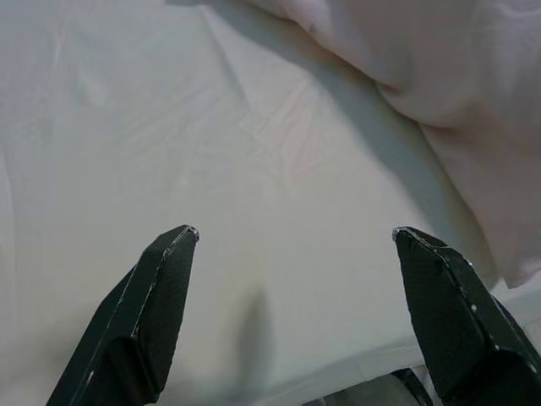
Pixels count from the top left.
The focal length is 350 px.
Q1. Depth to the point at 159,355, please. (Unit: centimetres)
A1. Approximately 7.7 cm.

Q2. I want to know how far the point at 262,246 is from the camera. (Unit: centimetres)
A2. Somewhere near 22.0 cm.

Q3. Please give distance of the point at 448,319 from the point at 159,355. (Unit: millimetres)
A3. About 66 mm apart.

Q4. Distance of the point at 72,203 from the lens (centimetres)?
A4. Somewhere near 25.2 cm.

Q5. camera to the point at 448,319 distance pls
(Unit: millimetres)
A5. It's 78 mm away.

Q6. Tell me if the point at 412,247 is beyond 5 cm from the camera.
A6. yes

